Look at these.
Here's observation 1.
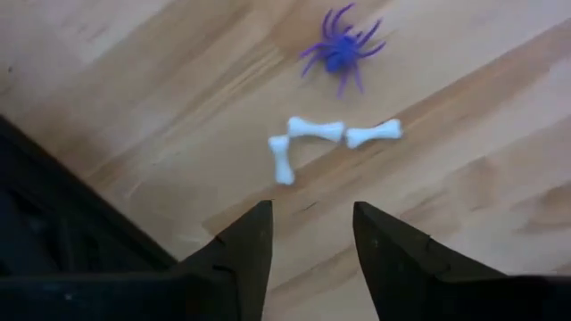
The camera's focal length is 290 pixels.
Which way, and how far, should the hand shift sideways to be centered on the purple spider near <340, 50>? 0.011 m to the right
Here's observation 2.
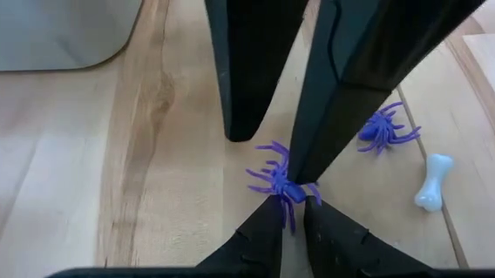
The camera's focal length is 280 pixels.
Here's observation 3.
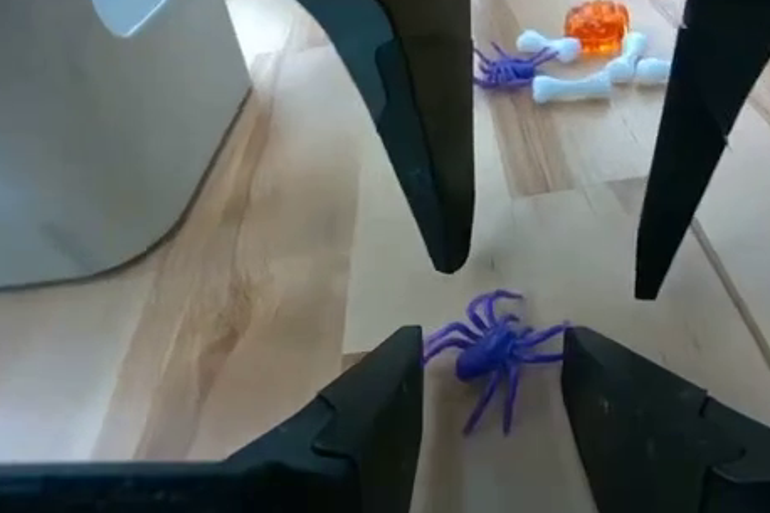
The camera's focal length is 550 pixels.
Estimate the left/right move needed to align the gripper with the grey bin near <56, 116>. 0.102 m to the left
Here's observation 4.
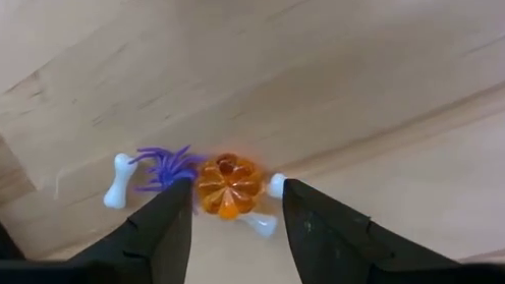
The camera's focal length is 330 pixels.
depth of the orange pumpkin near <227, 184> 0.118 m
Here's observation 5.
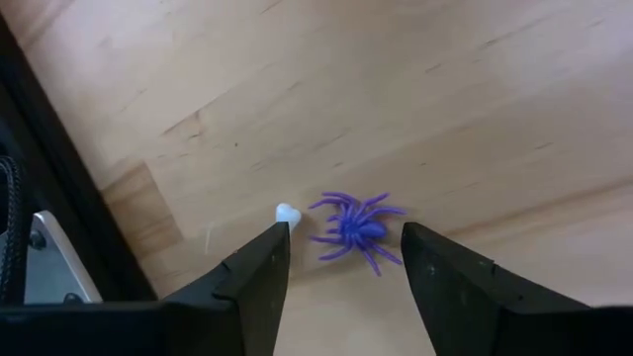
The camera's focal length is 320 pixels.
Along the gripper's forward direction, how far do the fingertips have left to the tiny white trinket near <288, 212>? 0.009 m
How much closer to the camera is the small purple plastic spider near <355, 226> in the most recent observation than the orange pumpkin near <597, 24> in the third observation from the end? 0.086 m
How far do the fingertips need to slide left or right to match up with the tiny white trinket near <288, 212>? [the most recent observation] 0.021 m to the left
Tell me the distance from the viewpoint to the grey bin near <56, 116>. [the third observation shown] 0.127 m
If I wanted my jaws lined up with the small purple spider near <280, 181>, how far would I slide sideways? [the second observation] 0.005 m to the left
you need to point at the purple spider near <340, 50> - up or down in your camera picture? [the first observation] up
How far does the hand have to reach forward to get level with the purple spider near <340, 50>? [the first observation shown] 0.030 m
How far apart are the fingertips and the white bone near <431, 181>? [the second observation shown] 0.056 m
